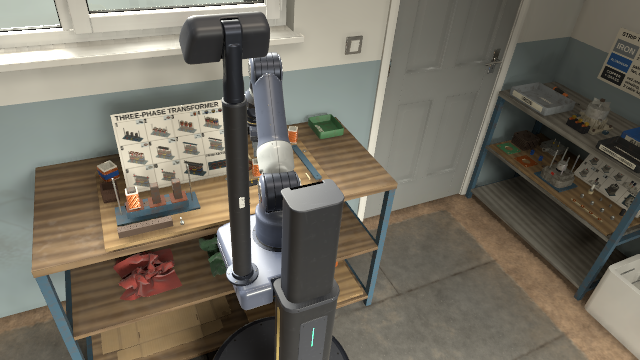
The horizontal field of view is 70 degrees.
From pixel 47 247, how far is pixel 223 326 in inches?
36.07

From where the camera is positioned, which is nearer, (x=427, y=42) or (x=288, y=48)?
(x=288, y=48)

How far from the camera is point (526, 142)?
2884mm

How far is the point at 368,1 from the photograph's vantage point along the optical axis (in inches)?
82.02

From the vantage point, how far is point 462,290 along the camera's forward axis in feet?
8.43

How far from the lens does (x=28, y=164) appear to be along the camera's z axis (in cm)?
185.9

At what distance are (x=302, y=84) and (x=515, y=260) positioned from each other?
1695 millimetres

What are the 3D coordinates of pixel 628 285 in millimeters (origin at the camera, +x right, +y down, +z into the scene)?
(1515, 518, 2252)

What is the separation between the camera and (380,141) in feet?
8.65

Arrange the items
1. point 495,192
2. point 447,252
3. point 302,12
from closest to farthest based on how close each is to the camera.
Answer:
1. point 302,12
2. point 447,252
3. point 495,192

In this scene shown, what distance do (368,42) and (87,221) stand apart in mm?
1455

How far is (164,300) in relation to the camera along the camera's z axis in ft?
6.03

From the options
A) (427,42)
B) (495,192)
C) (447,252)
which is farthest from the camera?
(495,192)

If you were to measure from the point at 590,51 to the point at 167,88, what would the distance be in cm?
239.7

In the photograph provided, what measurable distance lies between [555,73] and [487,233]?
1.12 m

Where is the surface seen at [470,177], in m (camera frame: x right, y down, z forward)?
(1.047, -0.017, 3.191)

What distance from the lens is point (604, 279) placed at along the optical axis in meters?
2.37

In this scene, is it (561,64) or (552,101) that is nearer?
(552,101)

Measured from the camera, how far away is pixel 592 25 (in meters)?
2.66

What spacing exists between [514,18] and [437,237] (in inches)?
53.08

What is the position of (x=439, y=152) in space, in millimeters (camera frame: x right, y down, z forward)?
(762, -175, 2924)

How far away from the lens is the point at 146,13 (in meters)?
1.78

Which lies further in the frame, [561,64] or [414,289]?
[561,64]
